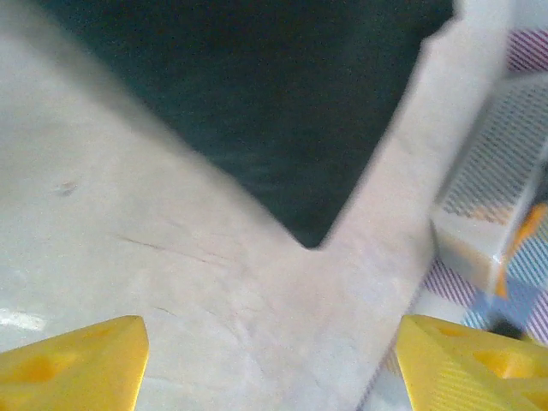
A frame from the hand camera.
Fingertips: closer than 20 centimeters to the black fabric at (252, 98)? Reply YES or NO.
=> YES
